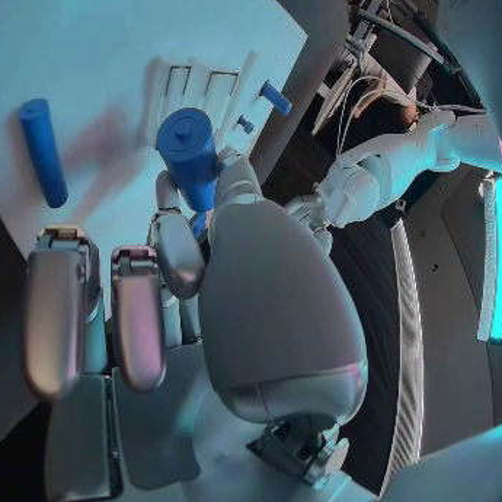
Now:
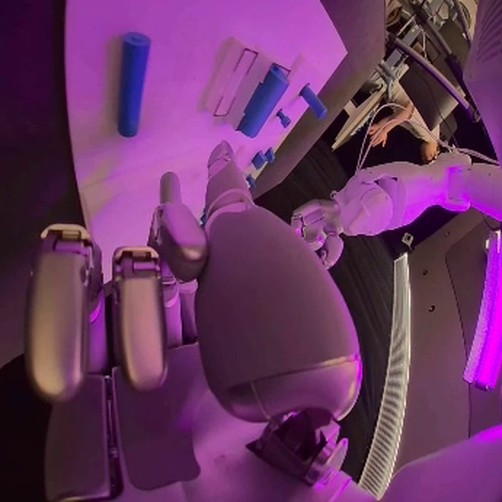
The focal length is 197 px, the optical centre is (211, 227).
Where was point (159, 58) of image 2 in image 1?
[71, 113]
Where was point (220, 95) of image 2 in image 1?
[157, 126]
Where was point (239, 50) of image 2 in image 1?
[166, 70]
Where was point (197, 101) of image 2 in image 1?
[133, 139]
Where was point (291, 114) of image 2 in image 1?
[254, 117]
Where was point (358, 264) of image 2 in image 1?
[354, 241]
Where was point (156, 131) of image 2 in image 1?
[95, 185]
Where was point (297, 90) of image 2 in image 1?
[256, 91]
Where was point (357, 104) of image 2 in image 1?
[330, 84]
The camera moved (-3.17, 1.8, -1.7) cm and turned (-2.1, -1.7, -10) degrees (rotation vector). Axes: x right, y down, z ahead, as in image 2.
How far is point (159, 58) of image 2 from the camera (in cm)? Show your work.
In image 1: (71, 113)
Lens distortion: too large to triangulate
Depth by eye ≈ 10.2 cm
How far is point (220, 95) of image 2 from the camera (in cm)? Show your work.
In image 1: (157, 126)
Lens distortion: too large to triangulate
Depth by eye ≈ 14.9 cm
